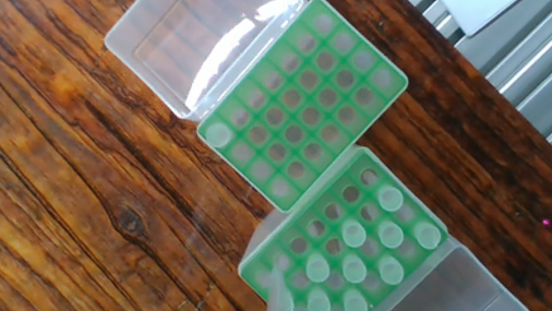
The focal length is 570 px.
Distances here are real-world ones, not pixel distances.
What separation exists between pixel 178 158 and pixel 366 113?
0.210 metres

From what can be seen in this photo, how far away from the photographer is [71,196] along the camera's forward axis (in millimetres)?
532

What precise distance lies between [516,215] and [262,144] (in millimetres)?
267

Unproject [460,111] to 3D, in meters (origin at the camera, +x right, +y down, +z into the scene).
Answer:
(0.165, -0.039, 0.509)

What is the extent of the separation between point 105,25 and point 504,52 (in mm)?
357

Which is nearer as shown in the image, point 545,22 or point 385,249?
point 385,249

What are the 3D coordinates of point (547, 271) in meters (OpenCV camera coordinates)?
(0.247, 0.105, 0.515)

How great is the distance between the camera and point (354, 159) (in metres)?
0.384

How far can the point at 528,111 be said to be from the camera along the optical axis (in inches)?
19.99

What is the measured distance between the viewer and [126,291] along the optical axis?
536mm

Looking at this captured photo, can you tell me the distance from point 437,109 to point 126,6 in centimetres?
29.3

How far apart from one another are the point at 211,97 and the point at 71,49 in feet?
0.628

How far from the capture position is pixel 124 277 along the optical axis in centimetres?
53.5

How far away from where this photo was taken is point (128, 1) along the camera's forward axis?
51.7 centimetres

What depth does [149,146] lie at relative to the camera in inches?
20.66

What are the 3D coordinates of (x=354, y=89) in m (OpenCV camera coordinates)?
(0.052, -0.044, 0.380)

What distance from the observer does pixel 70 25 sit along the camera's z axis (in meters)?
0.521

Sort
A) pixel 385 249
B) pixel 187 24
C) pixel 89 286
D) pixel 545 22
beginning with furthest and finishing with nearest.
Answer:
pixel 89 286 > pixel 545 22 > pixel 187 24 > pixel 385 249

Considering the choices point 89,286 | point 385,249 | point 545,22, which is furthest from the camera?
point 89,286

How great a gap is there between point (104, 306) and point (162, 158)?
150 mm

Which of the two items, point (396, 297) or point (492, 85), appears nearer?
point (396, 297)

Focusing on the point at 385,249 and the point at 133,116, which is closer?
the point at 385,249

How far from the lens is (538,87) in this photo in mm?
506
